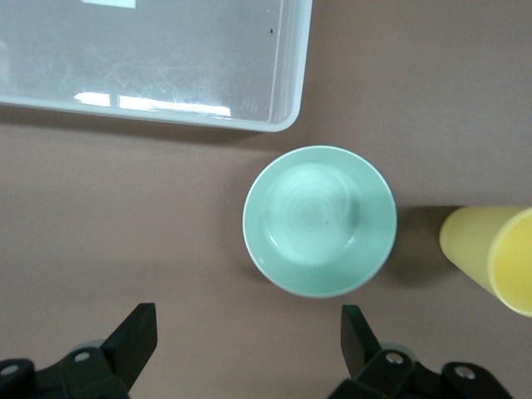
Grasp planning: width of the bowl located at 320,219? 12.2cm.
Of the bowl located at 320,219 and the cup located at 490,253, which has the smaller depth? The cup.
